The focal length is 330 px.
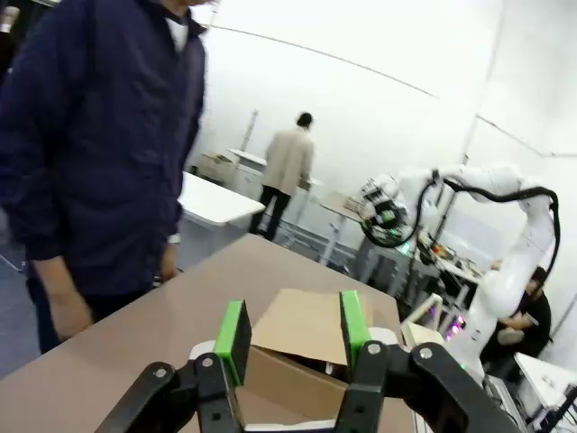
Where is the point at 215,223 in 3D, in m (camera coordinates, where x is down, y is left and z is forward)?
(0.007, 0.272, 1.193)

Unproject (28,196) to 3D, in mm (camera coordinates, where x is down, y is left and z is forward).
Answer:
(-38, 401, 388)

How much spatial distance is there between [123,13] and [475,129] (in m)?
4.41

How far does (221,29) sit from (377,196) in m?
4.40

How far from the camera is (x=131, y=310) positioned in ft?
1.78

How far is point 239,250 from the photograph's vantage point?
3.325ft

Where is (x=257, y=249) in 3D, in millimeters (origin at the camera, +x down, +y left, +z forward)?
(94, 107, 1084)

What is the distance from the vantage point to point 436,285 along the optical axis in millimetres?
2678

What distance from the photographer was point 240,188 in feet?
15.02

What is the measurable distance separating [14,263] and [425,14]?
5.13 m

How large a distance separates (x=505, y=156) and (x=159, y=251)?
450.3cm

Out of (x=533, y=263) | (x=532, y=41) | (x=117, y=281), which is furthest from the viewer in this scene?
(x=532, y=41)

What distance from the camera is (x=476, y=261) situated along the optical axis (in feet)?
7.92

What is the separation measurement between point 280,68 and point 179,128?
4013mm

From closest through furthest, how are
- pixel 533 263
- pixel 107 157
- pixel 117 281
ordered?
pixel 107 157 < pixel 117 281 < pixel 533 263

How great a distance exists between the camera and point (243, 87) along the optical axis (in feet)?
14.22

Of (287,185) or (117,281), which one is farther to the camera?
(287,185)

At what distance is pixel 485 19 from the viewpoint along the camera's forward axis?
129.13 inches

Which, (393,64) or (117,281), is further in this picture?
(393,64)

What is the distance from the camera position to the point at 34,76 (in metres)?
0.33

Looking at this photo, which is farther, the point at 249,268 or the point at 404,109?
the point at 404,109

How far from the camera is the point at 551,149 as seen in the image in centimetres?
336.6

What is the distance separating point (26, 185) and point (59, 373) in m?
0.28
